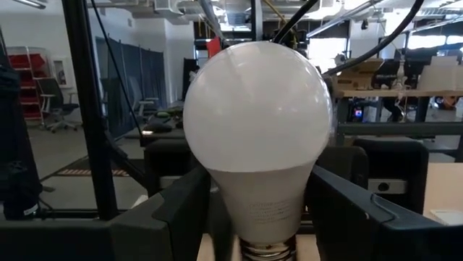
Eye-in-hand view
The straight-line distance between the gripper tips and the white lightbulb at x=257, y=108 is 47 mm.
